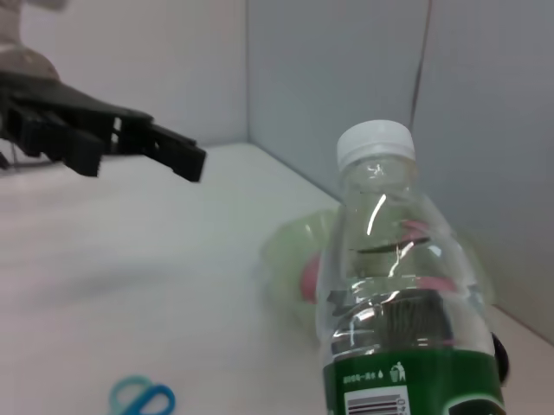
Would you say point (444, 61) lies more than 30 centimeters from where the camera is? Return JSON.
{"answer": true}
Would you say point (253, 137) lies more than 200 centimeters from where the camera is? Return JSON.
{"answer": false}
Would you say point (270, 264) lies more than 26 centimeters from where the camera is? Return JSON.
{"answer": true}
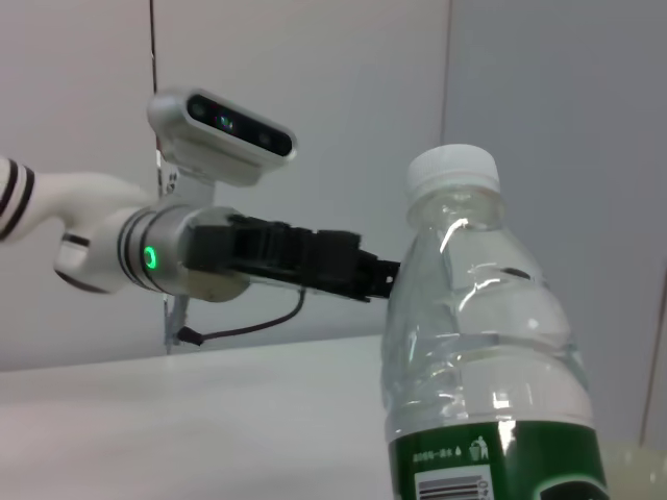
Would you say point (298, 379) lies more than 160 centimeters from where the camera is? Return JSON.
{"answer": false}
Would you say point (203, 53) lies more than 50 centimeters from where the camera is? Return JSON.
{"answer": true}
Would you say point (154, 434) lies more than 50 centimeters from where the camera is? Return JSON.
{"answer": true}
